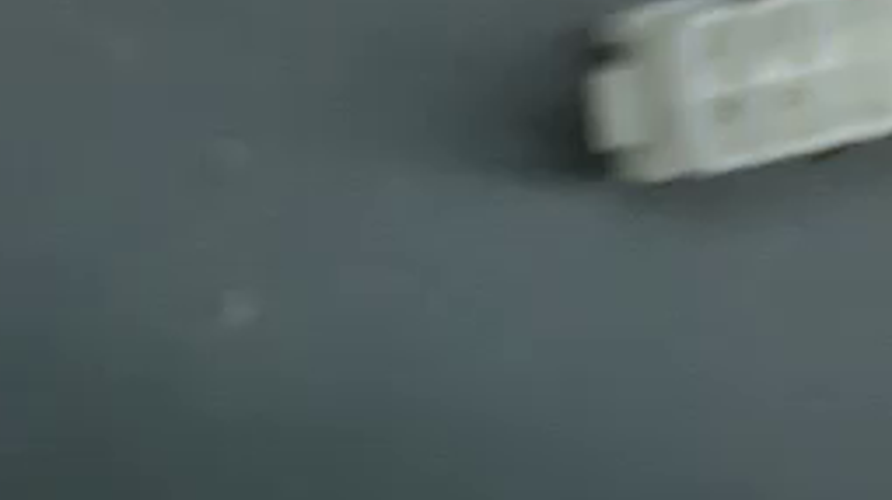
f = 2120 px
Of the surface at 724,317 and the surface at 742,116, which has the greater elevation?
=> surface at 742,116
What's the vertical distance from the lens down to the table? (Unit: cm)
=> 16
